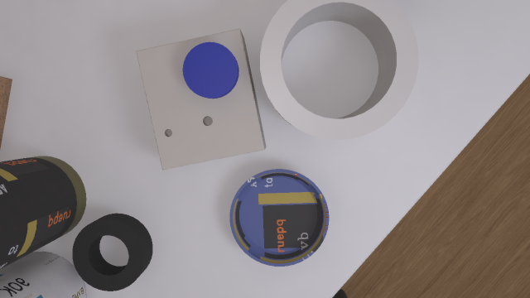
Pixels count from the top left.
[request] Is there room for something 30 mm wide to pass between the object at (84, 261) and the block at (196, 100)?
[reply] yes
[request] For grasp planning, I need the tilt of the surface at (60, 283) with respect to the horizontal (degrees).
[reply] 90
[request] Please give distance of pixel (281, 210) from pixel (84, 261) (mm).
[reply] 159
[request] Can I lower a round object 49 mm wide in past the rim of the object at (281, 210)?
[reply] yes
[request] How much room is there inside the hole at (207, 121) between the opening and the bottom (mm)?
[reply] 8
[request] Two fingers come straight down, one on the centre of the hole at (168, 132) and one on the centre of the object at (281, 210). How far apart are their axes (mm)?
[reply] 104
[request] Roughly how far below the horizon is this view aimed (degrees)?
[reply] 85
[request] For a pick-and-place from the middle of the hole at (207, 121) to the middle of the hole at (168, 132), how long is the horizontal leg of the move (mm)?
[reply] 30
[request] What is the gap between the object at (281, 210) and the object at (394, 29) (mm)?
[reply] 31
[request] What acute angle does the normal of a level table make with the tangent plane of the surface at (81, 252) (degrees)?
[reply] 90
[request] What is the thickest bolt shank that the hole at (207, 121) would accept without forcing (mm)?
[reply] 7
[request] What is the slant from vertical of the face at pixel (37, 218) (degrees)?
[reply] 0
